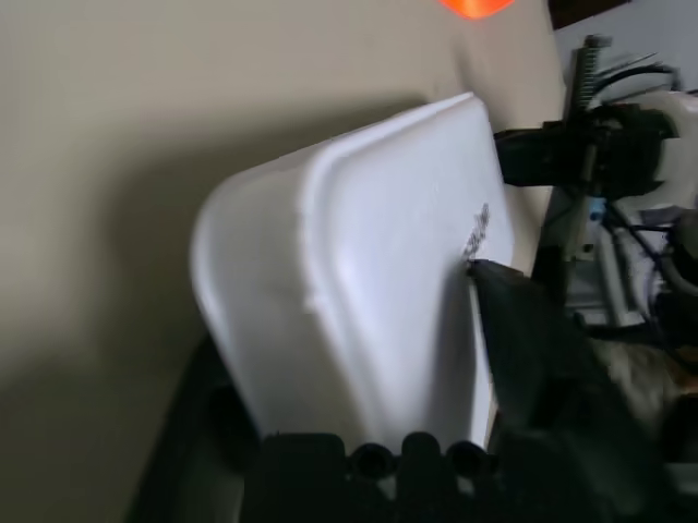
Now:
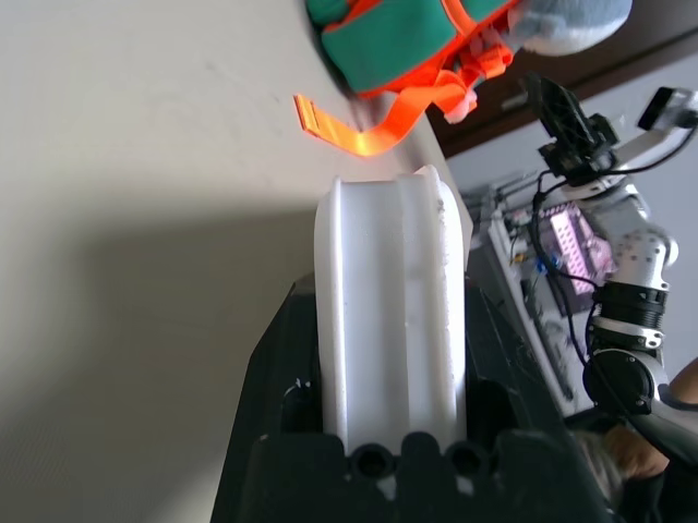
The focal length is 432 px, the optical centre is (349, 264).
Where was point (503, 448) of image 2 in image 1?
on the gripper
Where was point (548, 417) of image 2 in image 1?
on the gripper
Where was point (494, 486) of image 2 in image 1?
on the gripper
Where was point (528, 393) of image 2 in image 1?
on the gripper
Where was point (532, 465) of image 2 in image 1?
on the gripper
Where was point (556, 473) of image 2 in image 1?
on the gripper
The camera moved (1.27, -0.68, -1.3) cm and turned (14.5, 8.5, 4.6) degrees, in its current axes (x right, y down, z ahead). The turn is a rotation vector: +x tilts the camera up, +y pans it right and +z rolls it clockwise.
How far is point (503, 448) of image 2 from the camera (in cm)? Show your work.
Same point in image 1: it moves with the camera, so can't triangulate
Depth by eye ≈ 6.4 cm
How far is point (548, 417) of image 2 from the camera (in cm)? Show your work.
Same point in image 1: it moves with the camera, so can't triangulate
Depth by eye ≈ 7.0 cm
